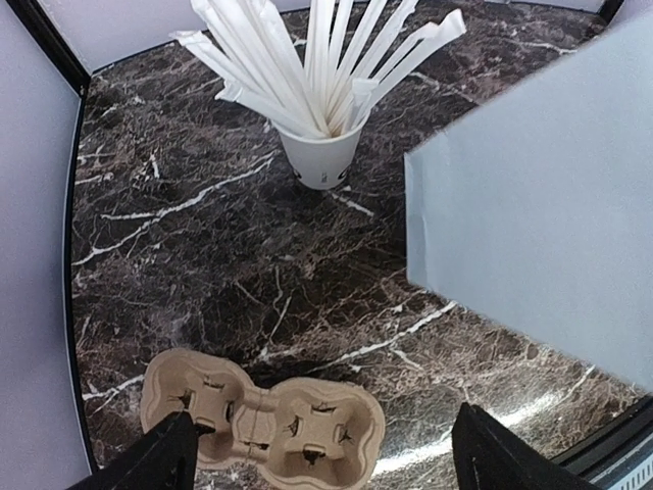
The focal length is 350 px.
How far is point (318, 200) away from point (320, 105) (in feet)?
0.390

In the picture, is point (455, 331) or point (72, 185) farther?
point (72, 185)

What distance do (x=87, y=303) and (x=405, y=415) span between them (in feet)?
1.212

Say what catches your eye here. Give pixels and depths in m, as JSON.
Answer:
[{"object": "brown cardboard cup carrier", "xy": [266, 423], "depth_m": 0.266}]

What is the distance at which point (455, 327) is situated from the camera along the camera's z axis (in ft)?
1.075

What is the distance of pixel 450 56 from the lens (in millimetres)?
445

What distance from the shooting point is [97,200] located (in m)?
0.387

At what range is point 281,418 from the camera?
0.281 meters

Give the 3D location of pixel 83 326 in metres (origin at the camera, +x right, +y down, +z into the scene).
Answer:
(-0.273, 0.093, 0.337)

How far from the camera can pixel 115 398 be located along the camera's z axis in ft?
1.025

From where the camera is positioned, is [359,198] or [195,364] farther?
[359,198]

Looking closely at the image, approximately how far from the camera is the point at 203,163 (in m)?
0.395

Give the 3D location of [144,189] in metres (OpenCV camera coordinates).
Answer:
(-0.212, -0.070, 0.388)

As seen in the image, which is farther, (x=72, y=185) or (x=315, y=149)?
(x=72, y=185)

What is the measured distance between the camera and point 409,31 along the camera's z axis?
0.465 m

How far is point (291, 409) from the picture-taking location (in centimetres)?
29.3

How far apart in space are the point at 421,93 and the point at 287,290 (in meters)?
0.308

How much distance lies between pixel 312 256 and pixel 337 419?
6.40 inches
